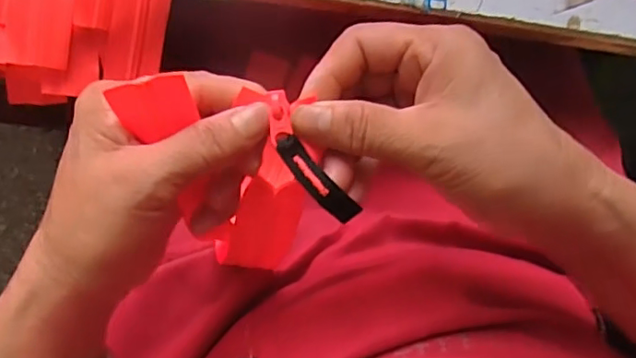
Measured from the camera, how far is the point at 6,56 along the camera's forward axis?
1.018 feet

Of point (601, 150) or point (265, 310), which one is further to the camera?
point (601, 150)

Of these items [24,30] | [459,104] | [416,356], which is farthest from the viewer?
[24,30]

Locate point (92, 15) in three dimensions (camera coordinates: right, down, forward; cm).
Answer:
(-13.0, -9.5, 32.0)

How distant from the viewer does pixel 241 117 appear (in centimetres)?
23.2

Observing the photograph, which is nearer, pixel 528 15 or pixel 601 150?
pixel 528 15

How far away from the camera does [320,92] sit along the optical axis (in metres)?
0.243

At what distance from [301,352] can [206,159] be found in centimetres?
12.1

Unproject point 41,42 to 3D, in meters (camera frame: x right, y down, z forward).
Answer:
(-0.157, -0.077, 0.314)

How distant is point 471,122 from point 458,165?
0.018 metres

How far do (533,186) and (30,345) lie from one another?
0.212 meters

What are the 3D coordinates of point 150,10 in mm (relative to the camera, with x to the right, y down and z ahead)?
(-100, -100, 331)

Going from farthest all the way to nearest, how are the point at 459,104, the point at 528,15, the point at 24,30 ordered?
the point at 528,15 > the point at 24,30 > the point at 459,104

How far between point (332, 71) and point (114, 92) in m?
0.090

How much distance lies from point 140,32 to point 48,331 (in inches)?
7.31

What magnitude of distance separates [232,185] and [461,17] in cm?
19.7

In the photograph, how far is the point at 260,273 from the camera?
33.4cm

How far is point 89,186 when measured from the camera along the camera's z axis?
214mm

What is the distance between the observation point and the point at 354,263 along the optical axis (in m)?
0.327

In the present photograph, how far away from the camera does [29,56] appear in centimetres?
31.3

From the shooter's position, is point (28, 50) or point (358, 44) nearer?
point (358, 44)

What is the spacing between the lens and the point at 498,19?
0.358m

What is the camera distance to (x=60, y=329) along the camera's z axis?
232 millimetres
